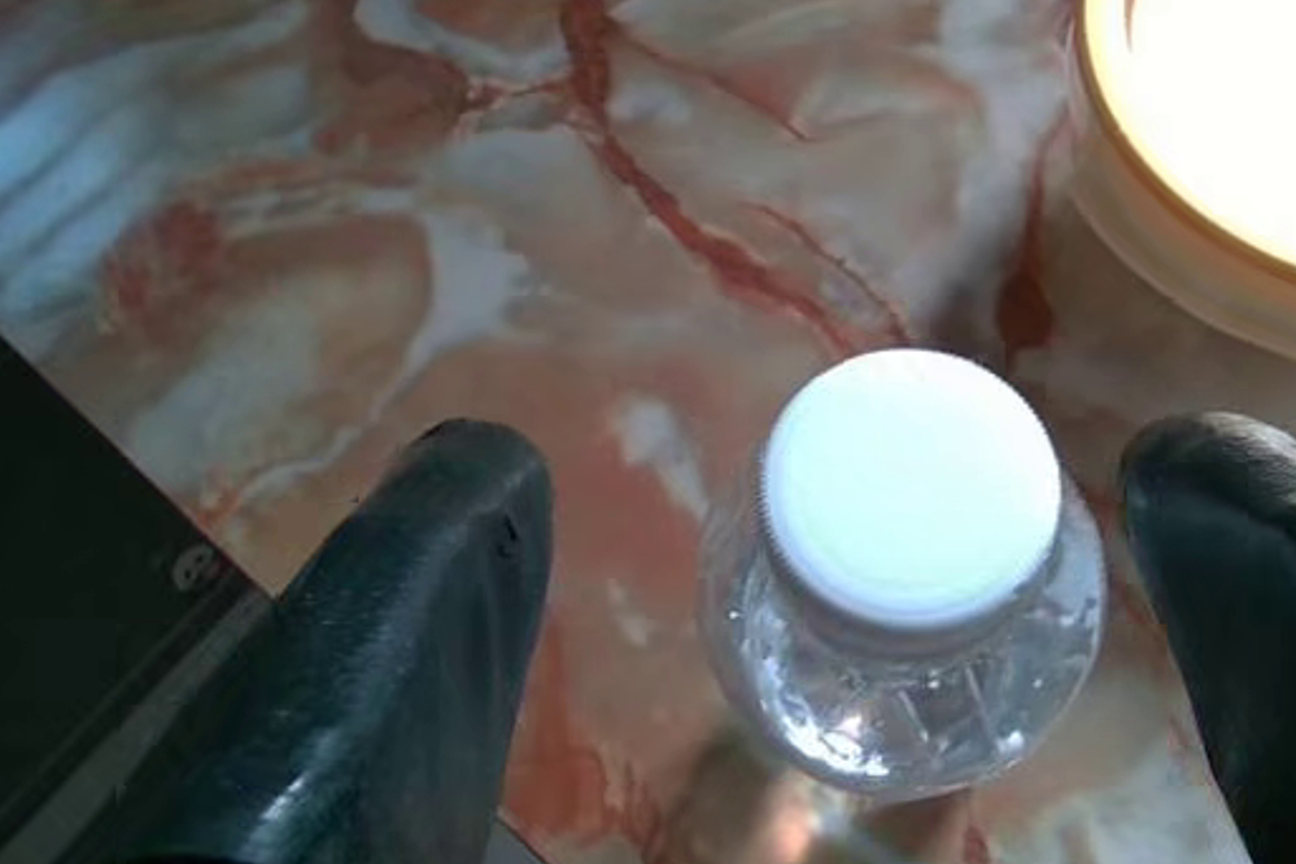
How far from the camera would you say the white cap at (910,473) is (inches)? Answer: Along the camera's viewing axis, the white cap at (910,473) is 3.7 inches out.
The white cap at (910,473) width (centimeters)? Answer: The breadth of the white cap at (910,473) is about 2.9 centimeters.
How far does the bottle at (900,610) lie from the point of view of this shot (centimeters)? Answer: From the lens, the bottle at (900,610) is about 9.1 centimeters away.
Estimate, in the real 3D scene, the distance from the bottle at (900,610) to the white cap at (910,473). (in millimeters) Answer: From the bottle at (900,610) to the white cap at (910,473) it is 13 millimeters.
